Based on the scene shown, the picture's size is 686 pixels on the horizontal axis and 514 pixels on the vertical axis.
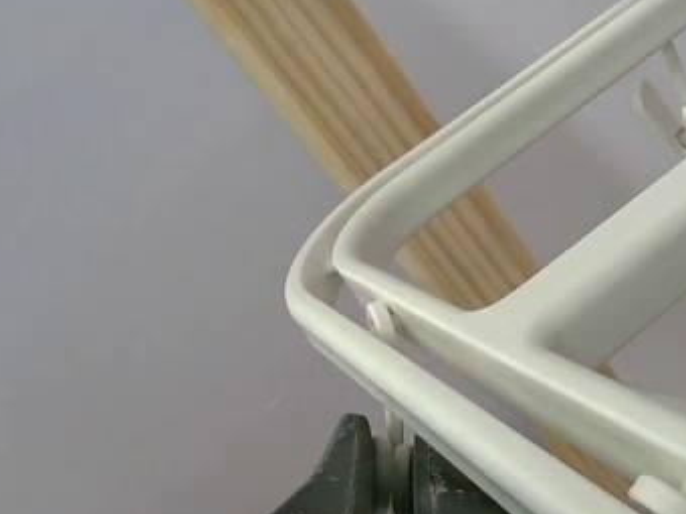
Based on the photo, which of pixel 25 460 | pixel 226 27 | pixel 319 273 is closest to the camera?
pixel 319 273

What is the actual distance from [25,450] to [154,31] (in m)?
0.345

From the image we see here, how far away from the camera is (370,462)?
0.114 meters

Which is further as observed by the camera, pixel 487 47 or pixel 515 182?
pixel 515 182

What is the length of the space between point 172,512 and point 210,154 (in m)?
0.307

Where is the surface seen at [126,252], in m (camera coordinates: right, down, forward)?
(-0.172, -0.002, 0.656)

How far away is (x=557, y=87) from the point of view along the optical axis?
0.660 feet

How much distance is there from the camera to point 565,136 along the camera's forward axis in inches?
23.09

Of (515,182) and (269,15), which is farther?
(515,182)

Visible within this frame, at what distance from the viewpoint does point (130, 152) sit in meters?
0.655

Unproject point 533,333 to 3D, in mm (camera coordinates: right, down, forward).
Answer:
(32, 13, 128)

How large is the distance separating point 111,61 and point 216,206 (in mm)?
138

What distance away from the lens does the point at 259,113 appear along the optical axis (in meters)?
0.700

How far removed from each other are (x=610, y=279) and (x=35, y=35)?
1.923 ft

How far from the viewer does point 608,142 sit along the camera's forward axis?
55.5cm

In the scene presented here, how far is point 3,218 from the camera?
618 mm

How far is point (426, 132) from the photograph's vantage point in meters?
0.312

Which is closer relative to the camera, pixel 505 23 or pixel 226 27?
pixel 226 27

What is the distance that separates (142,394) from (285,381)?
0.126 m

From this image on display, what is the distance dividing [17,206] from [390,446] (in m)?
0.562

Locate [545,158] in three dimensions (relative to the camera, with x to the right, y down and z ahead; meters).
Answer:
(0.162, -0.078, 0.623)

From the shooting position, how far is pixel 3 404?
62.0cm

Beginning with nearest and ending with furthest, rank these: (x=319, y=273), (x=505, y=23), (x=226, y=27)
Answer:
(x=319, y=273)
(x=226, y=27)
(x=505, y=23)
